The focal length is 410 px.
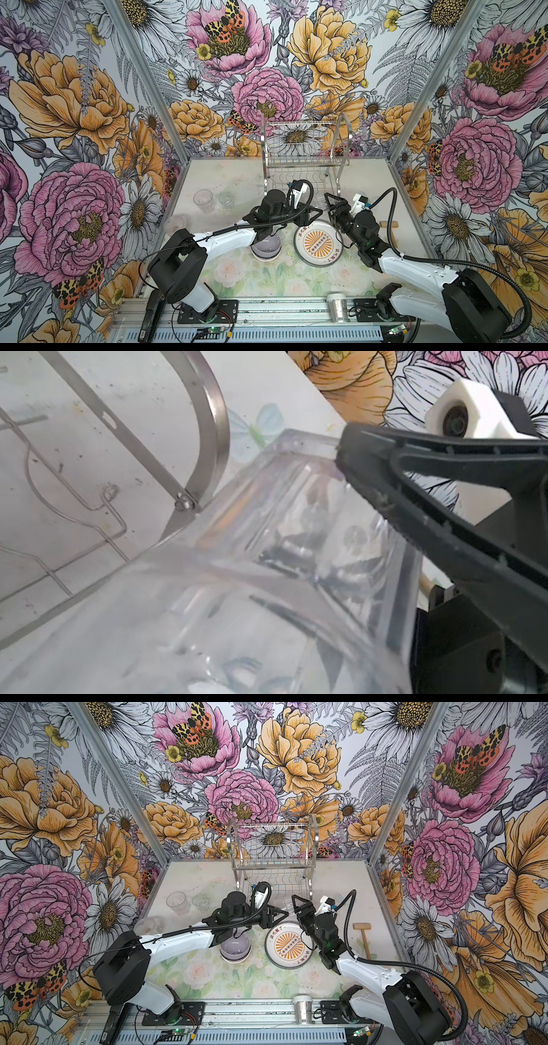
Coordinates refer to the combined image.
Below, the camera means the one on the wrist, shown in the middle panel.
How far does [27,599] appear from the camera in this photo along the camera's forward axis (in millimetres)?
289

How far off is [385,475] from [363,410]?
57.3 centimetres

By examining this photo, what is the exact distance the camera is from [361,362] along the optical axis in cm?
61.5

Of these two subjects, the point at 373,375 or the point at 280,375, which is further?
the point at 373,375

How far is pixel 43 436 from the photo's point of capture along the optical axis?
353 mm

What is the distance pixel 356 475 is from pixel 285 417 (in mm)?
426

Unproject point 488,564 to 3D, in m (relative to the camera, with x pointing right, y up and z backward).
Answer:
(0.051, -0.009, -0.091)

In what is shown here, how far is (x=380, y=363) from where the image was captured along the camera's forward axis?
0.60 m

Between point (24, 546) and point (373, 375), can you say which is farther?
point (373, 375)

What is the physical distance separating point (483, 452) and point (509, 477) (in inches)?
0.48

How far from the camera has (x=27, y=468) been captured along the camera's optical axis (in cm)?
33.5

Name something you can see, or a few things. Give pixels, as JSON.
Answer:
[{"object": "clear faceted glass", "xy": [224, 609]}]

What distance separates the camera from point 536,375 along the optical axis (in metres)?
0.47

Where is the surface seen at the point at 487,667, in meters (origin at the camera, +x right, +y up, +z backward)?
(0.069, -0.044, -0.123)

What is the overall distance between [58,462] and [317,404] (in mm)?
326

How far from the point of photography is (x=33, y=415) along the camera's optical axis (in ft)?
1.18

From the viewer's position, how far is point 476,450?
112 mm

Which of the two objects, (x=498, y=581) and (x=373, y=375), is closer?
(x=498, y=581)
